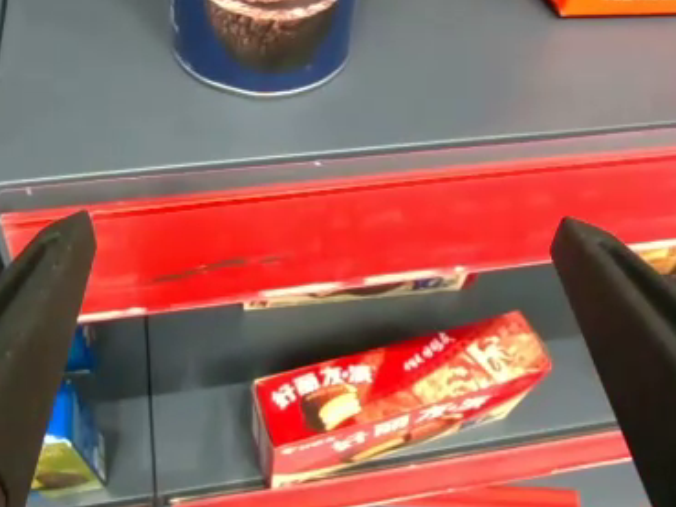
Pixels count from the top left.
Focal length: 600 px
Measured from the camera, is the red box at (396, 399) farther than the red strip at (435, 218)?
yes
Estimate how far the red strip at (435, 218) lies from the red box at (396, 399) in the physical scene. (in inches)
10.6 inches
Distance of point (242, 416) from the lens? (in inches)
21.4 inches
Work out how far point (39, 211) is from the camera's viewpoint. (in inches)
7.0 inches
